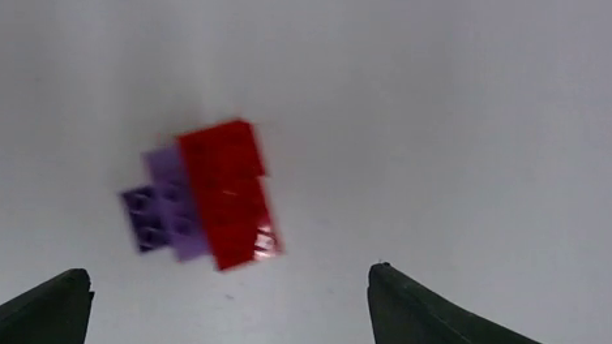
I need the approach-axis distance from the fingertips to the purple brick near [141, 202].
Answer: 10.3 centimetres
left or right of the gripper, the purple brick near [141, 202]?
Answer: left
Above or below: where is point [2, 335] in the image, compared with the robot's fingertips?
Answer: below
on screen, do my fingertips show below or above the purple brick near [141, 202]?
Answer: below
